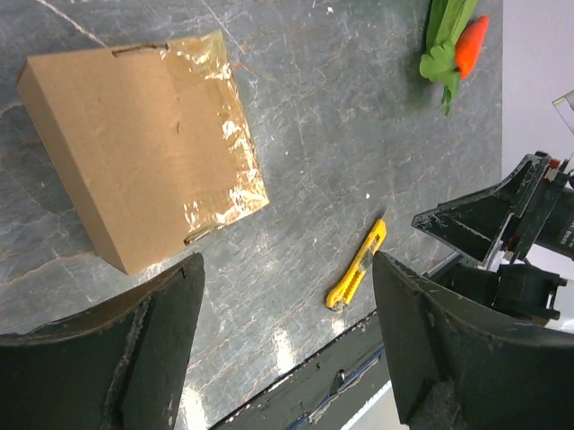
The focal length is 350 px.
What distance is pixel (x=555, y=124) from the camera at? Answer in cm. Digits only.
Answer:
67.3
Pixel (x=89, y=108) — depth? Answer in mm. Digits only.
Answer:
166
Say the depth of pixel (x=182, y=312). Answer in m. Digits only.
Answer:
0.119
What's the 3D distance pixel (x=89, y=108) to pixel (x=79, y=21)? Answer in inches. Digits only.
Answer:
3.4
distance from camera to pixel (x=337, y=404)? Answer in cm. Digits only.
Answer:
41.0
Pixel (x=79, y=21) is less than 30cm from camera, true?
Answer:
Yep.
